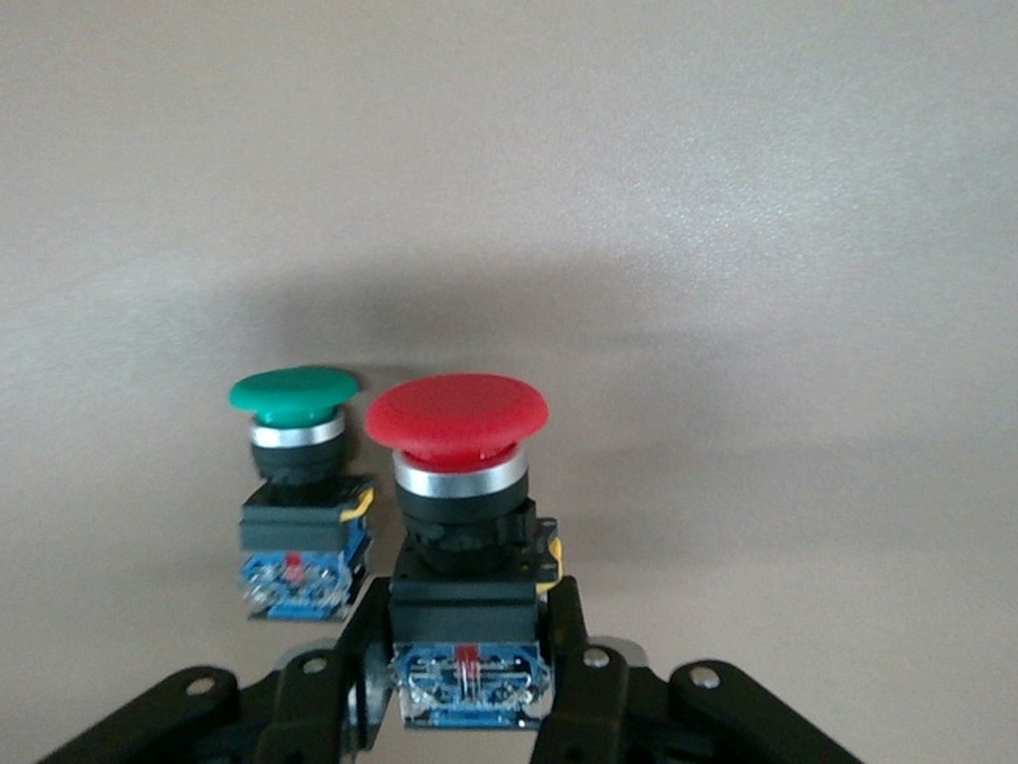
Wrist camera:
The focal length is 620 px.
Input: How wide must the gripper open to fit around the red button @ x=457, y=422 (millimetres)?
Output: Probably around 39 millimetres.
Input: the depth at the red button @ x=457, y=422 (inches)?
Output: 5.0 inches, roughly.
